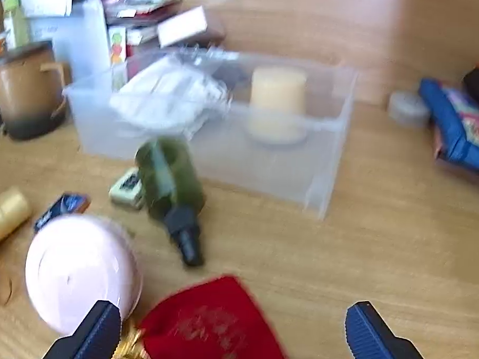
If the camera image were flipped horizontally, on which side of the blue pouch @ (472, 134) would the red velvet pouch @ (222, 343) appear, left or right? right
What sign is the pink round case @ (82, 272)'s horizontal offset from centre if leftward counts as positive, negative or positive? positive
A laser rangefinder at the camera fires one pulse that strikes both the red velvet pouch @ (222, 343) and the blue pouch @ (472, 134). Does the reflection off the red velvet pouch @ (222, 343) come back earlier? yes
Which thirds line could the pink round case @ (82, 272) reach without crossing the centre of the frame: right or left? left
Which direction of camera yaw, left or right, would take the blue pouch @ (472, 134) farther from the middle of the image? left
